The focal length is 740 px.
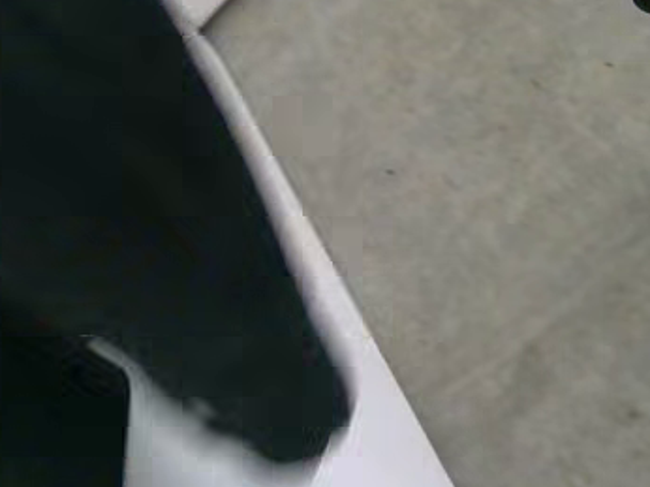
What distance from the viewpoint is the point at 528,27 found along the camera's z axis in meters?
0.671

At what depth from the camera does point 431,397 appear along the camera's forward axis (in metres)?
0.648

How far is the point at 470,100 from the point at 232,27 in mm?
376

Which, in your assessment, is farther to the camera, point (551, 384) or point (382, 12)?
point (382, 12)

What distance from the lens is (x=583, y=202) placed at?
0.604 metres

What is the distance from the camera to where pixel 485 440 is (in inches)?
24.04

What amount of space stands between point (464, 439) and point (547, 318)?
121mm

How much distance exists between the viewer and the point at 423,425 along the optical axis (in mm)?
646

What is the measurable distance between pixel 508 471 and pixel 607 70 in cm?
34.2

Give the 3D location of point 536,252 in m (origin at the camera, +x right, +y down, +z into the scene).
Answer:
(0.178, 0.008, 0.619)

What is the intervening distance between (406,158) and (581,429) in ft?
0.965

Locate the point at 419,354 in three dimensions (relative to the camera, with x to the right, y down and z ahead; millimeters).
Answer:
(85, 97, 664)

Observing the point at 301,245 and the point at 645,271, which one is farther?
the point at 301,245

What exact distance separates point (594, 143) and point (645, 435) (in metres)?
0.233

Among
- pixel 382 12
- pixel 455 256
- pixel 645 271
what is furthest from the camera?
pixel 382 12

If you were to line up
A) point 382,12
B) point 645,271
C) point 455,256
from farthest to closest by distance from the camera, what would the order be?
point 382,12, point 455,256, point 645,271

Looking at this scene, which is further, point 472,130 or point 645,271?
point 472,130

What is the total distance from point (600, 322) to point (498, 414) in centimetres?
11.1

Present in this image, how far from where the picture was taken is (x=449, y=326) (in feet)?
2.143

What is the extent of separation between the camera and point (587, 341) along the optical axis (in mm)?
579

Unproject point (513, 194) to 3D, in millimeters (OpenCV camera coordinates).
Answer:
(166, -43, 644)

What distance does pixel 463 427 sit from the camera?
2.052 feet

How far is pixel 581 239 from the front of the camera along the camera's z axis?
599 millimetres
